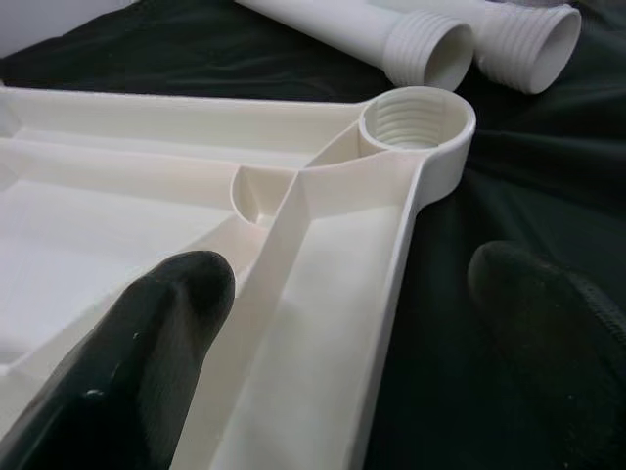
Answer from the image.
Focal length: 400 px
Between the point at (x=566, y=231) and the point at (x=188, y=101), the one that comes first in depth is the point at (x=566, y=231).
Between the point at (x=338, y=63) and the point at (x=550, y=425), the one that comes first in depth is the point at (x=550, y=425).
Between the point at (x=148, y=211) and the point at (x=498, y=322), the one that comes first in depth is the point at (x=498, y=322).
